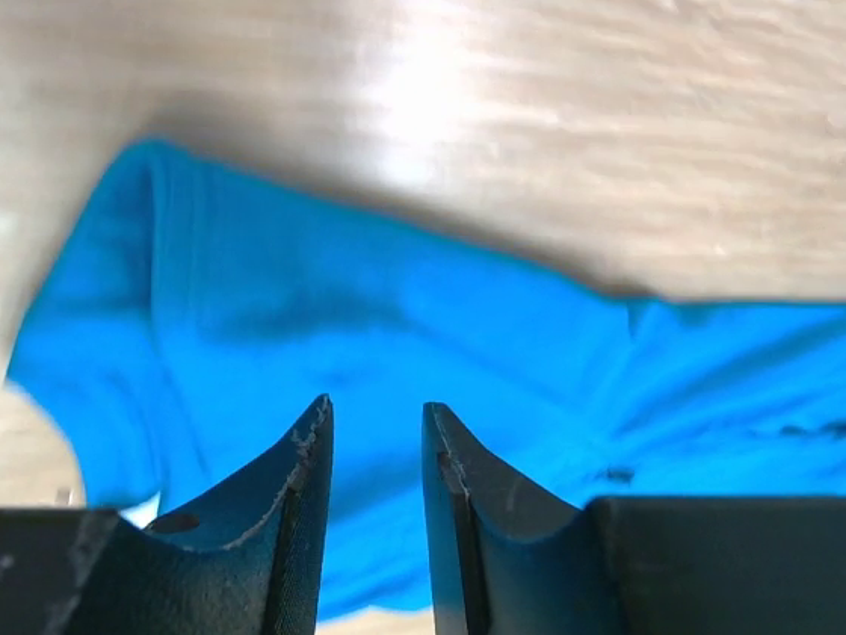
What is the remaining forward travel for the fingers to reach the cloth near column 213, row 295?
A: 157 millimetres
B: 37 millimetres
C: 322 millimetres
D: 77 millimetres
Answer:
B
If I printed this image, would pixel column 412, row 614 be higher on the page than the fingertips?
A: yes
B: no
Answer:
B
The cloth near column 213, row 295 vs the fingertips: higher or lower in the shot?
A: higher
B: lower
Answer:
A
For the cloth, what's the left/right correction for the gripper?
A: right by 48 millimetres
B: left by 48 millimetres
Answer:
B
